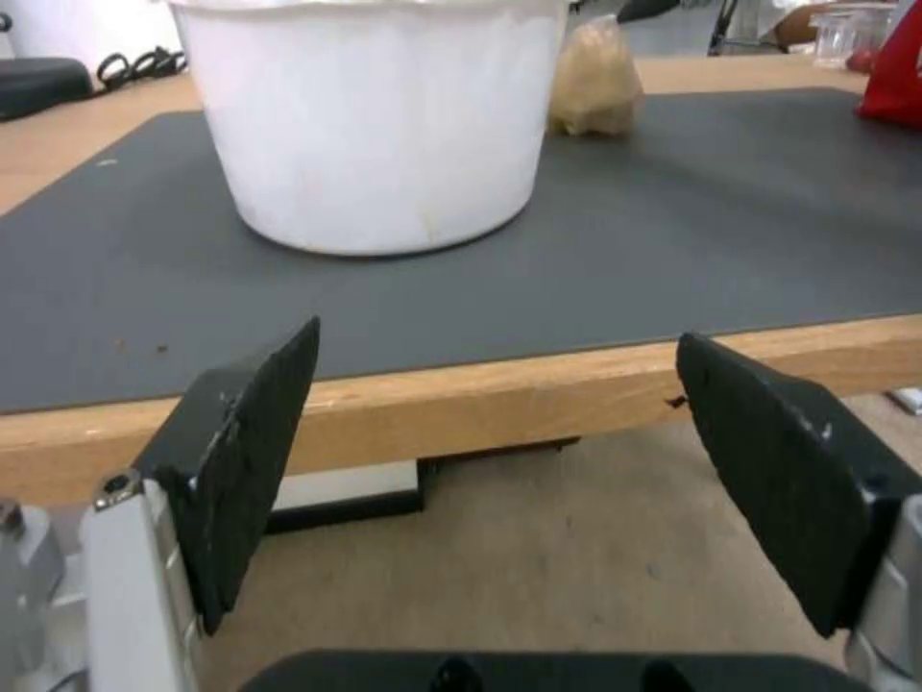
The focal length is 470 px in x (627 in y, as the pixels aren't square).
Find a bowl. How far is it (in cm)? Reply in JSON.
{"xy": [375, 116], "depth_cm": 21.6}
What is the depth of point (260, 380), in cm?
9.7
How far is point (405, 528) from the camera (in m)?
1.117
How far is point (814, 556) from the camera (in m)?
0.085
